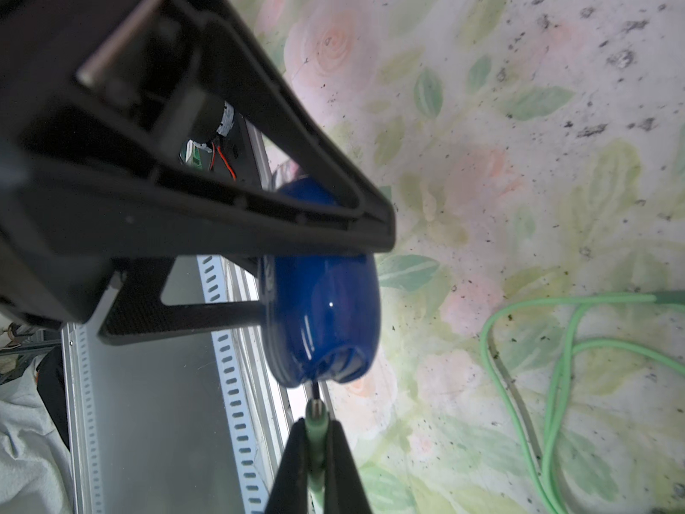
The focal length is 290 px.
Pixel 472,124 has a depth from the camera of 20.4 cm.
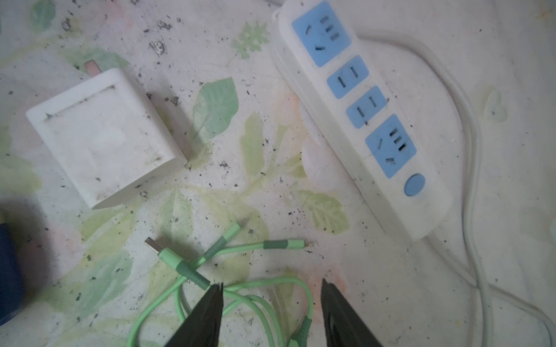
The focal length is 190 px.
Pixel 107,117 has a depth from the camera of 11.0 cm.
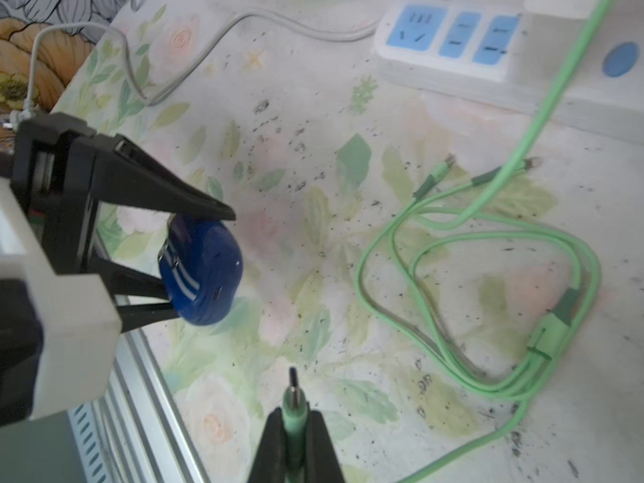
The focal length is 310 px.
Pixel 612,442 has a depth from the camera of 18.1 cm.
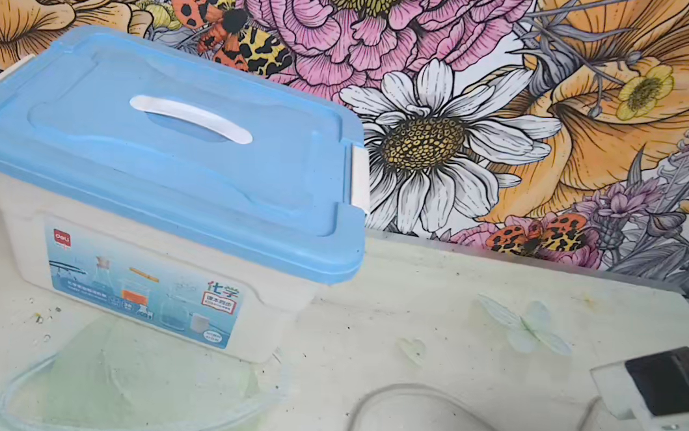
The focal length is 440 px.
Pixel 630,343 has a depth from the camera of 71.6 cm.
